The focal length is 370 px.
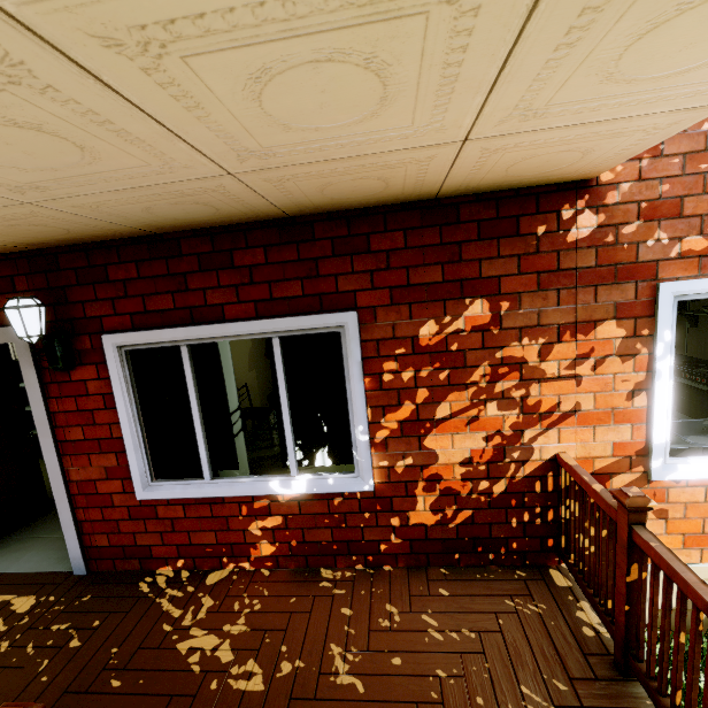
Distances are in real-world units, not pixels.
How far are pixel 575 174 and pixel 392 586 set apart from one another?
10.2 feet

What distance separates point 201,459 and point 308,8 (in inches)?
118

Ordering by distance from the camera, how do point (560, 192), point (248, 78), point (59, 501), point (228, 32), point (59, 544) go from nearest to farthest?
1. point (228, 32)
2. point (248, 78)
3. point (560, 192)
4. point (59, 501)
5. point (59, 544)

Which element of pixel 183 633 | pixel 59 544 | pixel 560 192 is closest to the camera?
pixel 560 192

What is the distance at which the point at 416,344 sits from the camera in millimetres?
2665

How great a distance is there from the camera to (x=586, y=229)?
2429 mm

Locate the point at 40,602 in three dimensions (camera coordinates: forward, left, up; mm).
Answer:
(2985, 2561, -2036)

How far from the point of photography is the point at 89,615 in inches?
111

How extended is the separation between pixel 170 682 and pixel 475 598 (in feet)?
6.73

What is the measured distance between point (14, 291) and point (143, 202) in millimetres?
1890

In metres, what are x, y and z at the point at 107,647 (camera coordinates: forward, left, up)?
(2.52, 1.70, -2.03)

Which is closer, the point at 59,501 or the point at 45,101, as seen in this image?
the point at 45,101

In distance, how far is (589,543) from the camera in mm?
2367

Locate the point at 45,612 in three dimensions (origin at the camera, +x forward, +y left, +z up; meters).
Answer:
(2.88, 2.44, -2.04)

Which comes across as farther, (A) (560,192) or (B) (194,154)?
(A) (560,192)

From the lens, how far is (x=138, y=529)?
3175mm

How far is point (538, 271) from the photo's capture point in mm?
2502

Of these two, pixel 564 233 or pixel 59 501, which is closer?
pixel 564 233

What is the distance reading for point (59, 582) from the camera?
3202 millimetres

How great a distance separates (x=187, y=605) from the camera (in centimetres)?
282

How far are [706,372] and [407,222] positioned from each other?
4.40 m

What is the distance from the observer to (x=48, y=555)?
358 centimetres

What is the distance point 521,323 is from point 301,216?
1.71 meters
